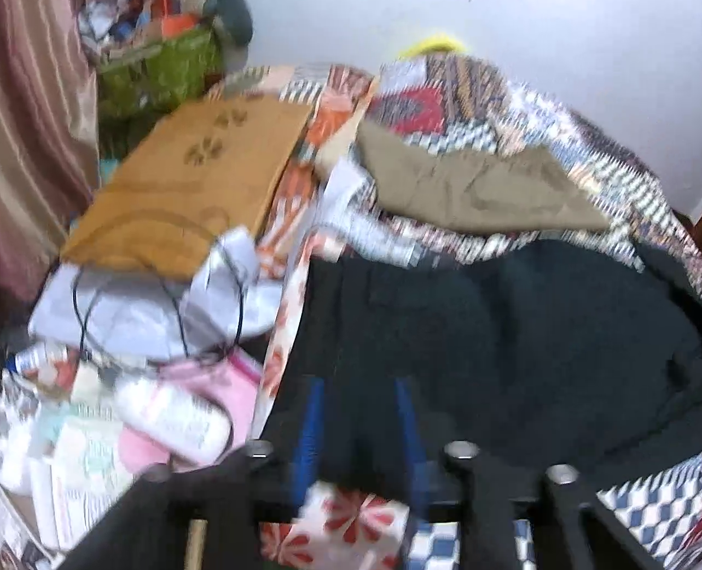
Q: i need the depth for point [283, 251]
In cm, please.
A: 47.6 cm
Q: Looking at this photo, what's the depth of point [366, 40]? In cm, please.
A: 124.7 cm
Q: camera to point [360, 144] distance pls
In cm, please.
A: 40.8 cm
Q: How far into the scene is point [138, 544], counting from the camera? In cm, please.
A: 4.1 cm
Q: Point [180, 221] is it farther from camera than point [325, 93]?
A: no
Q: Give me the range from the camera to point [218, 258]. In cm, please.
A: 35.4 cm
